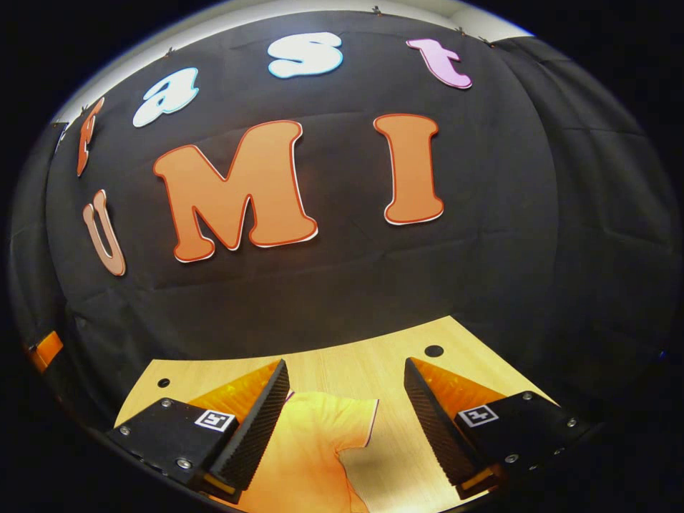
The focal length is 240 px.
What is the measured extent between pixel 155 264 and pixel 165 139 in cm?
35.6

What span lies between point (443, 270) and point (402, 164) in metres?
0.332

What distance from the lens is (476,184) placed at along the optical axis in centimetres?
50.6

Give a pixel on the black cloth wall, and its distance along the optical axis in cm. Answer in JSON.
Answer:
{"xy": [339, 285], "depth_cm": 54.7}

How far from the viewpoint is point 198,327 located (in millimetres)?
530

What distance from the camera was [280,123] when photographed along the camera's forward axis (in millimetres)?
394

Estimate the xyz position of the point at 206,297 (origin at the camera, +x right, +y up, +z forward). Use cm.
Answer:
(-34.4, -11.8, 50.2)

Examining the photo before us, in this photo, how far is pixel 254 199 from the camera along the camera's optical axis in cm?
43.7

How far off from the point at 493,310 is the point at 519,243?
0.280 m

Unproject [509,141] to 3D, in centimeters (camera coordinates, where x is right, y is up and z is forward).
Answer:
(49.0, 38.8, 45.7)

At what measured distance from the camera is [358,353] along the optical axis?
22.87 inches

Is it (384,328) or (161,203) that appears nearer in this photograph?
(161,203)

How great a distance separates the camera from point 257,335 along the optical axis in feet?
1.859

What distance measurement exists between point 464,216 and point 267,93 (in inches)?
23.16

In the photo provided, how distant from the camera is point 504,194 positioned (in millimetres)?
514

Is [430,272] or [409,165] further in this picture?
[430,272]

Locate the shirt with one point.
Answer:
(310, 449)

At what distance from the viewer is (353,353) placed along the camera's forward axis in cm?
58.4

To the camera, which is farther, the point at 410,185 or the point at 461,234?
the point at 461,234
